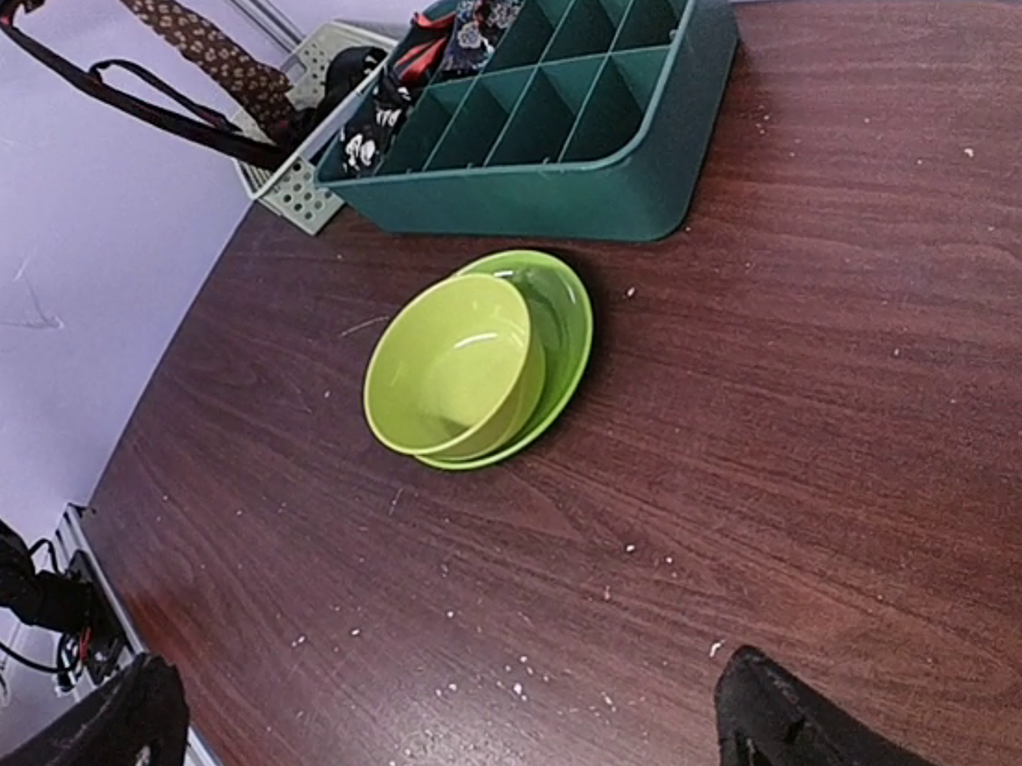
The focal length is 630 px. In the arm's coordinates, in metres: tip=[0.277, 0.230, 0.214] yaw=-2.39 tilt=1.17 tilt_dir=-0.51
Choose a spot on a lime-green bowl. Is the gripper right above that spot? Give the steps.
Lime-green bowl: at (455, 373)
Where the gripper would land: (723, 717)
Gap right in the picture ~ -0.118 m
Gap up in the picture ~ 0.222 m
Picture right, in the arm's axes = (cos(yaw), sin(yaw)) = (cos(-2.39), sin(-2.39)) = (-0.731, -0.683)
Picture up, in the arm's axes = (-sin(yaw), cos(yaw)) = (0.683, -0.731)
Move = gap right * picture right + gap up * picture up = -0.118 * (-0.731, -0.683) + 0.222 * (0.683, -0.731) = (0.238, -0.082) m
New position = tip + move = (0.277, 0.230) + (0.238, -0.082) = (0.515, 0.148) m
Distance to move = sqrt(0.238**2 + (-0.082)**2) = 0.252 m
Lined up (within 0.02 m)? 0.252 >= 0.02, so no
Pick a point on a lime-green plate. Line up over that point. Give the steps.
Lime-green plate: at (553, 292)
Where the gripper would land: (723, 717)
Gap right in the picture ~ -0.043 m
Gap up in the picture ~ 0.251 m
Picture right, in the arm's axes = (cos(yaw), sin(yaw)) = (cos(-2.39), sin(-2.39)) = (-0.731, -0.683)
Picture up, in the arm's axes = (-sin(yaw), cos(yaw)) = (0.683, -0.731)
Move = gap right * picture right + gap up * picture up = -0.043 * (-0.731, -0.683) + 0.251 * (0.683, -0.731) = (0.203, -0.154) m
New position = tip + move = (0.277, 0.230) + (0.203, -0.154) = (0.480, 0.076) m
Distance to move = sqrt(0.203**2 + (-0.154)**2) = 0.255 m
Lined up before the move (within 0.02 m)? 0.255 >= 0.02, so no
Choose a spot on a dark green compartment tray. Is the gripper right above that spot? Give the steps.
Dark green compartment tray: at (579, 134)
Where the gripper would land: (723, 717)
Gap right in the picture ~ 0.013 m (measured parallel to the ground, though from here the point appears left of the landing spot)
Gap up in the picture ~ 0.312 m
Picture right, in the arm's axes = (cos(yaw), sin(yaw)) = (cos(-2.39), sin(-2.39)) = (-0.731, -0.683)
Picture up, in the arm's axes = (-sin(yaw), cos(yaw)) = (0.683, -0.731)
Move = gap right * picture right + gap up * picture up = 0.013 * (-0.731, -0.683) + 0.312 * (0.683, -0.731) = (0.204, -0.237) m
New position = tip + move = (0.277, 0.230) + (0.204, -0.237) = (0.481, -0.007) m
Distance to move = sqrt(0.204**2 + (-0.237)**2) = 0.313 m
Lined up (within 0.02 m)? 0.313 >= 0.02, so no
